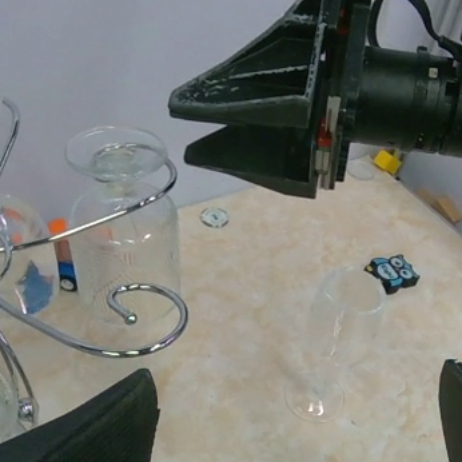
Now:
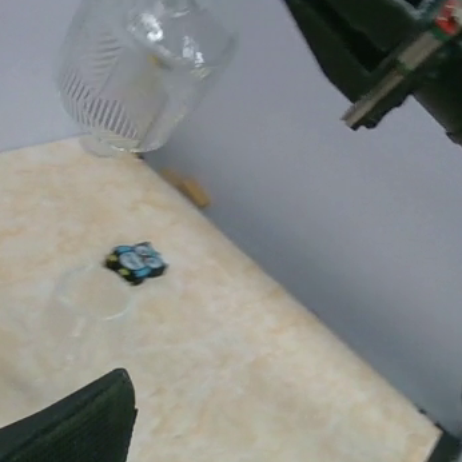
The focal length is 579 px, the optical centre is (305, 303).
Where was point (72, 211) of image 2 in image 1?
[336, 228]
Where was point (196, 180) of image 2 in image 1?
[449, 198]
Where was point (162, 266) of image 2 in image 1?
[413, 277]
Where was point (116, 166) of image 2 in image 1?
[375, 187]
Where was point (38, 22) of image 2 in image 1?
hidden
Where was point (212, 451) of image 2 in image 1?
hidden
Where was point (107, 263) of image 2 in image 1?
[366, 271]
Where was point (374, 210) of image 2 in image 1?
out of view
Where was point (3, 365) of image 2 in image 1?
[276, 356]
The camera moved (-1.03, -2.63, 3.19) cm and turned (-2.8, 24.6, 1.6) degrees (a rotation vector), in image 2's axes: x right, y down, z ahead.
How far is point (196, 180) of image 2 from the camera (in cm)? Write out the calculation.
In image 1: (449, 198)
Lens distortion: small
Without the rotation = (449, 198) rotated by (2.8, -24.6, -1.6) degrees = (193, 169)
Disparity in y = 169 - 180 = -11 px
Pixels from centre = 169 - 303 = -134 px
Depth = (focal length · move down - pixels from centre · move ahead) / disparity = (579 · (-2.63) - (-134) · 3.19) / (-11) = (-1522.77 - (-427.46)) / (-11) = -1095.31 / (-11) = 99.6 cm
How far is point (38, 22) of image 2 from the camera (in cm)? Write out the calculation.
In image 1: hidden, so can't triangulate
Estimated depth ≈ 68.2 cm
